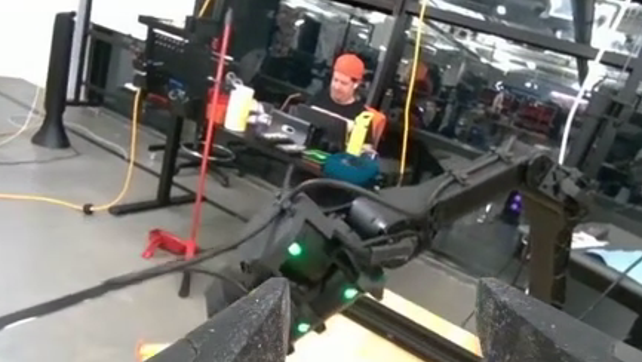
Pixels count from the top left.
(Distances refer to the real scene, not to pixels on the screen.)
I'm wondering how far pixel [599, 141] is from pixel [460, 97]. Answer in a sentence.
I get 2.4 m.
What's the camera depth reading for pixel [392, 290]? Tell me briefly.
Roughly 3.0 m from the viewpoint.
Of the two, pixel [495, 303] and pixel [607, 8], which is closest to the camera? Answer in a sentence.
Pixel [495, 303] is nearer.
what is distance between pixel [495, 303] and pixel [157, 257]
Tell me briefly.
~2.6 m
